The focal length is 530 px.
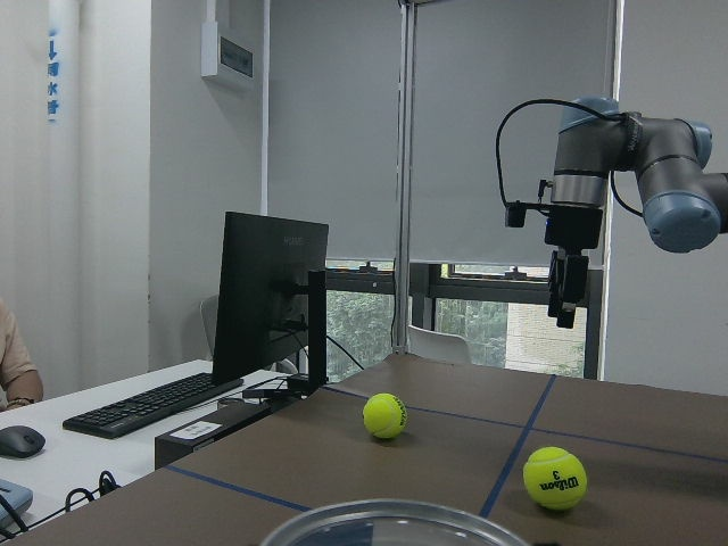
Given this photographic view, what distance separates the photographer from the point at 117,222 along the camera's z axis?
7.291 ft

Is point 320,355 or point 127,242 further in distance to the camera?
point 127,242

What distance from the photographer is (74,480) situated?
2.769ft

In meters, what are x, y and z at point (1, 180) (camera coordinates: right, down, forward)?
(-1.462, -0.384, 2.120)

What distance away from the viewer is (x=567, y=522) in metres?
0.576

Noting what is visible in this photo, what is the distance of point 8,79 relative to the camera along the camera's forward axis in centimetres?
210.5

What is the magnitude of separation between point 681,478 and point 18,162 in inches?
97.57

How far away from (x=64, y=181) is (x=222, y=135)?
28.22 inches

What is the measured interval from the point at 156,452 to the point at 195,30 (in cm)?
206.6

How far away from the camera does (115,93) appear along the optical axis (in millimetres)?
2188

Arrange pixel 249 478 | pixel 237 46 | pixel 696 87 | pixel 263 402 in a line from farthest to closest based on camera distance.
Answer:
pixel 237 46 > pixel 696 87 > pixel 263 402 > pixel 249 478

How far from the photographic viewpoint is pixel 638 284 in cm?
214.6

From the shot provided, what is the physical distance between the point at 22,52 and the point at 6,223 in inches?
27.42

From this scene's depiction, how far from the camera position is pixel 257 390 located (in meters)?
1.196

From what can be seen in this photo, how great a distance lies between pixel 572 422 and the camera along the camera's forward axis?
89.6 cm

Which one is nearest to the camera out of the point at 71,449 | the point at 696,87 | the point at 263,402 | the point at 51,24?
the point at 71,449

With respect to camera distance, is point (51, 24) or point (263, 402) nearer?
point (263, 402)

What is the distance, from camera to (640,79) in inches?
82.78

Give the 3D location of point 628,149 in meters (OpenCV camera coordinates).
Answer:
(0.361, -0.172, 0.719)

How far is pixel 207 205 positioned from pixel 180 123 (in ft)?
1.243

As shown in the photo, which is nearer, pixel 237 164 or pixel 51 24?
pixel 51 24

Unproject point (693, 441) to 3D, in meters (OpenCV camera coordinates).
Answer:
(0.515, 0.261, 0.823)

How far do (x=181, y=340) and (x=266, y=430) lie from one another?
1.663 meters
